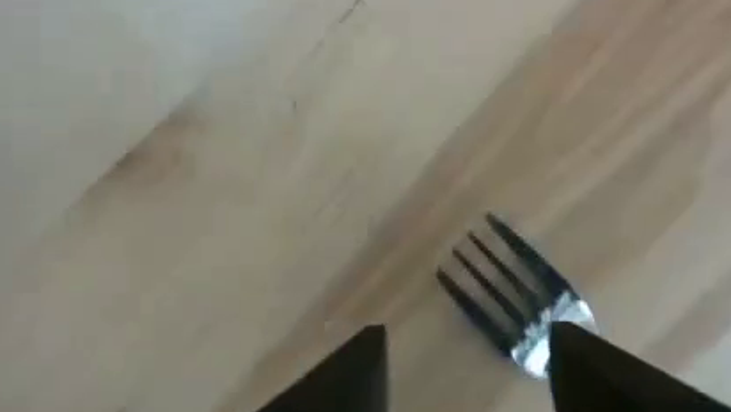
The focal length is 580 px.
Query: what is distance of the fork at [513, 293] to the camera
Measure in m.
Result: Somewhere near 0.18 m.
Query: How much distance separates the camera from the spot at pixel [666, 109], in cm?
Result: About 17 cm.
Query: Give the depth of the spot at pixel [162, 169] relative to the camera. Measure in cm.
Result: That's 17 cm.
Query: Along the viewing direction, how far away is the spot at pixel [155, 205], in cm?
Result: I'd say 17 cm.
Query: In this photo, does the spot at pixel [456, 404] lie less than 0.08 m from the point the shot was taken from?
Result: No.
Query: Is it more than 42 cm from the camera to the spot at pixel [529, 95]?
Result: No.
